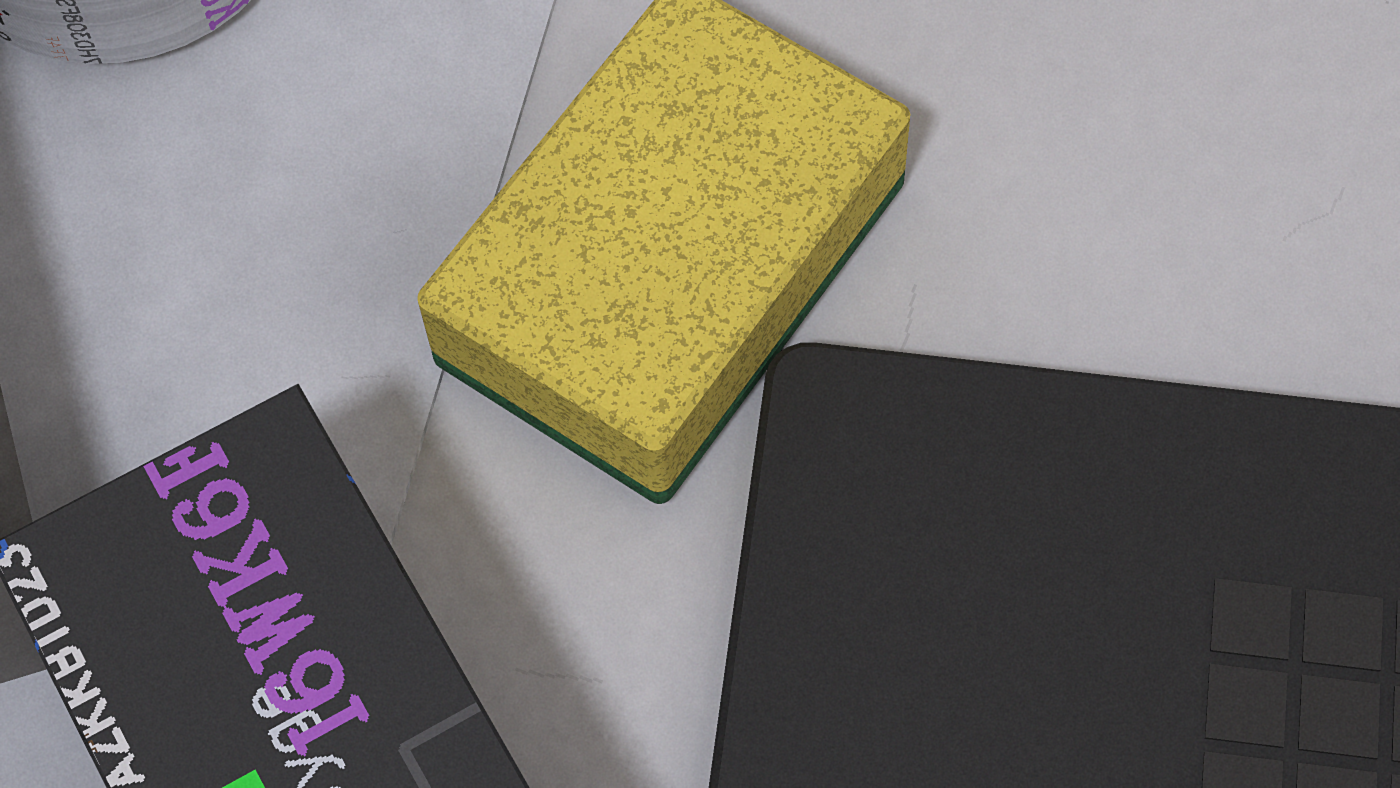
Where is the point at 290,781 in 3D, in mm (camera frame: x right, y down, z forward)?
(-75, 71, 497)

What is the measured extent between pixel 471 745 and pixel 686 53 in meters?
0.177

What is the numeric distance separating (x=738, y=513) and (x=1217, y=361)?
0.370 feet

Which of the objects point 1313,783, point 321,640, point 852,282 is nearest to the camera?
point 321,640

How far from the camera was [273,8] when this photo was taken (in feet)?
2.121

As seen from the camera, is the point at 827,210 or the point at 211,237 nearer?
the point at 827,210

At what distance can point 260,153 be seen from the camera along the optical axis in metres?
0.630

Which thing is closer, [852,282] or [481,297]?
[481,297]

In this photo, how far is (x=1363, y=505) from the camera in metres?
0.578

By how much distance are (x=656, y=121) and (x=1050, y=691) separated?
0.491 ft

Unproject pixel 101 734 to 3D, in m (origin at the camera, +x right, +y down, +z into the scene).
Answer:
(-0.111, 0.063, 0.501)

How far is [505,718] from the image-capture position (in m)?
0.575

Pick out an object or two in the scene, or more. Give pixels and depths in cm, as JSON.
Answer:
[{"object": "sponge", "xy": [666, 239], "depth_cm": 58.1}]

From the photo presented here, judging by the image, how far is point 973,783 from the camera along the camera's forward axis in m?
0.555

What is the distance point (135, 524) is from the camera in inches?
20.41

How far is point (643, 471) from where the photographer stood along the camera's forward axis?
0.577 metres

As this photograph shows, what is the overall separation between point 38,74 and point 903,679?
0.252 meters

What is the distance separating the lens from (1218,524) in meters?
0.577
